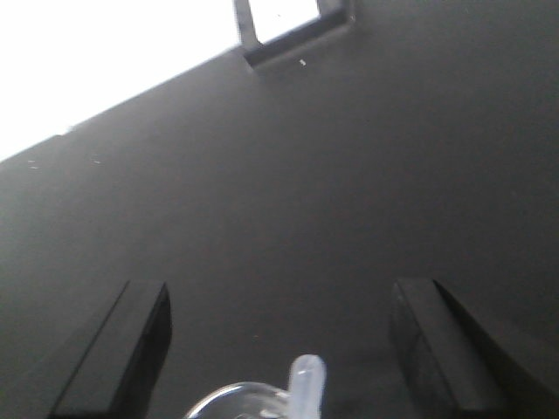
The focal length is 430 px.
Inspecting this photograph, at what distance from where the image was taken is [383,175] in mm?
354

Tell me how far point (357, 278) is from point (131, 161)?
41.7 cm

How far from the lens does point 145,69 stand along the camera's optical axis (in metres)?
0.716

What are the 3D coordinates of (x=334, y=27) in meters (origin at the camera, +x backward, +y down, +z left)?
(-0.536, -0.210, -0.068)

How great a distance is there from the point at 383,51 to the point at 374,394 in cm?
34.3

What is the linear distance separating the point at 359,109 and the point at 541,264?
0.733 feet

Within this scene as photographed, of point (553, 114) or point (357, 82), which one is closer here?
point (553, 114)

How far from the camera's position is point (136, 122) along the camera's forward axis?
0.686 metres

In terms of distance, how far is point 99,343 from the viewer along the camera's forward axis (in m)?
0.087

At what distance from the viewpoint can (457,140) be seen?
33.7 cm

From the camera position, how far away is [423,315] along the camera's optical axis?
96 millimetres

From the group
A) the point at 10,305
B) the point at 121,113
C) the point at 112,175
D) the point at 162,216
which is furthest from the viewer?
the point at 121,113

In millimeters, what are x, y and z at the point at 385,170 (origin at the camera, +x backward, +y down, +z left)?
(-356, -21, -88)

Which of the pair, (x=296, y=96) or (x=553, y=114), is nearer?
(x=553, y=114)

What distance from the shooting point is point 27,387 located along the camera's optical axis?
0.075 meters

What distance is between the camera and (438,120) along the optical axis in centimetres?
35.9

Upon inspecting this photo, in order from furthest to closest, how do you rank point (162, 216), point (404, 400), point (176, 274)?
point (162, 216)
point (176, 274)
point (404, 400)

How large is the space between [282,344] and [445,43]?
31.6cm

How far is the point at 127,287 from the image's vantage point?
0.348ft

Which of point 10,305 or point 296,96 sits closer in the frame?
point 296,96

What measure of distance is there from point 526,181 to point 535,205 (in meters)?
0.021

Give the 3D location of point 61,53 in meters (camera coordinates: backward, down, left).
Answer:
(-0.704, -0.232, 0.353)

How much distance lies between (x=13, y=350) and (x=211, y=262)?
267 millimetres
